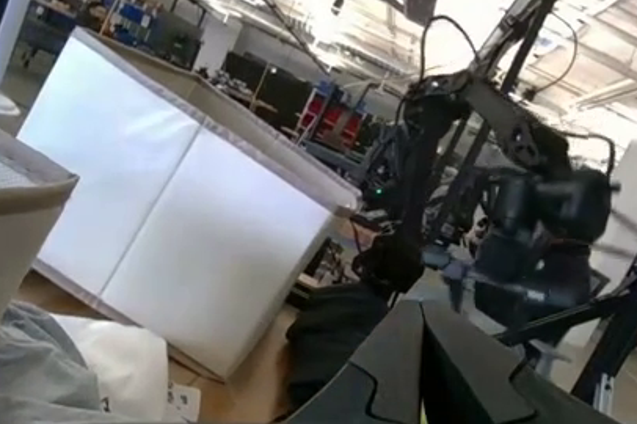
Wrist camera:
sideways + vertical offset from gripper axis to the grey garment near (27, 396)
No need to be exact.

left 0.20 m; down 0.12 m

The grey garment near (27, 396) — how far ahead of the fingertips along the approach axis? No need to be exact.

0.13 m

